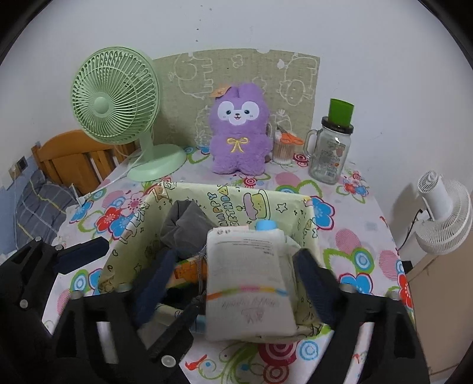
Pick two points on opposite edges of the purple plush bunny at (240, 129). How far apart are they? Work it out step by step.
Actual span ≈ 11.9 cm
Endpoints: (212, 130), (266, 129)
Apparent span = √((266 - 212)² + (130 - 129)²) = 54 px
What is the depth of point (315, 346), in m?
0.15
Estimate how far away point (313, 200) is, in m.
0.34
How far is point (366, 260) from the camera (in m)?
0.23
